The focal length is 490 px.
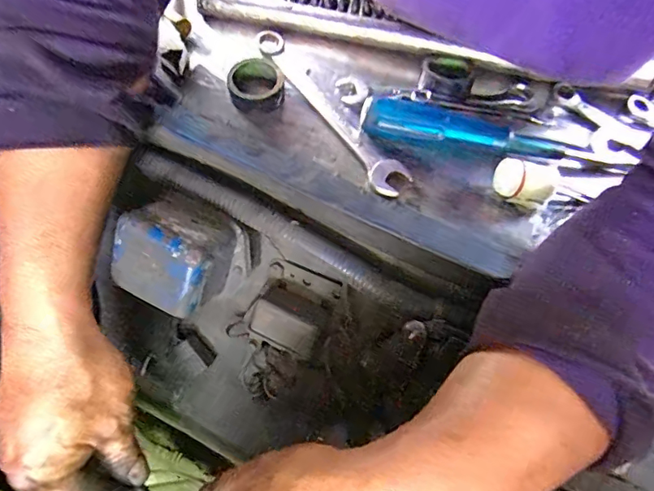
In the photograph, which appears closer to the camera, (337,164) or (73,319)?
(73,319)

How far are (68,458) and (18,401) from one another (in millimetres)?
43

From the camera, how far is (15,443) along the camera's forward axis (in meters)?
0.27

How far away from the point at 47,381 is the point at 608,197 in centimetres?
33.2

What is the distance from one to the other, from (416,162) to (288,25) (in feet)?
0.53

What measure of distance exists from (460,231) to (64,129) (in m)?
0.25

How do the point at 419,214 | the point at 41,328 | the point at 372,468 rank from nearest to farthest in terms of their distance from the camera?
the point at 372,468, the point at 41,328, the point at 419,214

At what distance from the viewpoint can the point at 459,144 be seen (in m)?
0.35

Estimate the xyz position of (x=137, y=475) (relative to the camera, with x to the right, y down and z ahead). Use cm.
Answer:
(-12.6, 15.4, 32.6)

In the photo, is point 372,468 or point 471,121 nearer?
point 372,468

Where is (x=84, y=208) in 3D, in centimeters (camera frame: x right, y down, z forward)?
(-14.3, -2.2, 28.6)

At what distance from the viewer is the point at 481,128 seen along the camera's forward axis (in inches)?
13.40

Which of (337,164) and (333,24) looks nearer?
(337,164)

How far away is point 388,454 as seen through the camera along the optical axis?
0.21 metres

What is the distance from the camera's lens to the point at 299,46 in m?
0.40

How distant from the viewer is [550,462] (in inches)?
8.29

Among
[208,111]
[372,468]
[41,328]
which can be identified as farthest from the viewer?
[208,111]

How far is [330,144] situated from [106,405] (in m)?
0.22

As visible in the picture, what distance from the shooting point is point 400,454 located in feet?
0.68

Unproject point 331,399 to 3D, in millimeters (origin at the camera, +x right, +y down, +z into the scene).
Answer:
(4, 110, 347)

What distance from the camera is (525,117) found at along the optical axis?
0.37 metres

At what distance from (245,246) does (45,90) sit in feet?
0.48

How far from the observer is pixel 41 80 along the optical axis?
26.4 cm
